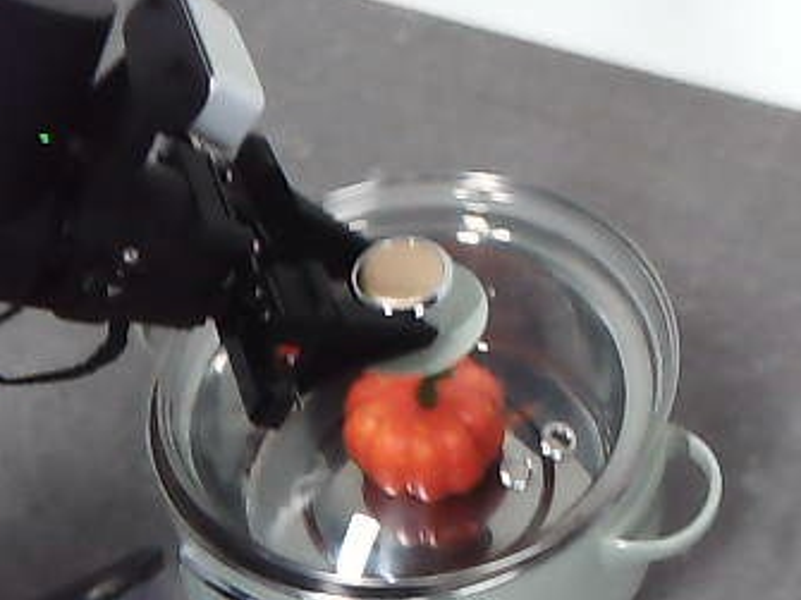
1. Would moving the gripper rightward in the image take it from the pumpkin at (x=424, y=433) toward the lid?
yes
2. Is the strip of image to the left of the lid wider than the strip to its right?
yes
